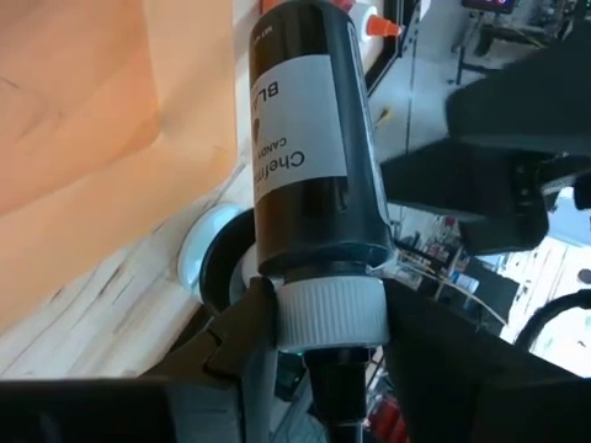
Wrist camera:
Measure how far the white cap at 330,307 is from the gripper's fingertips. Answer: Distance is 2.0 cm.
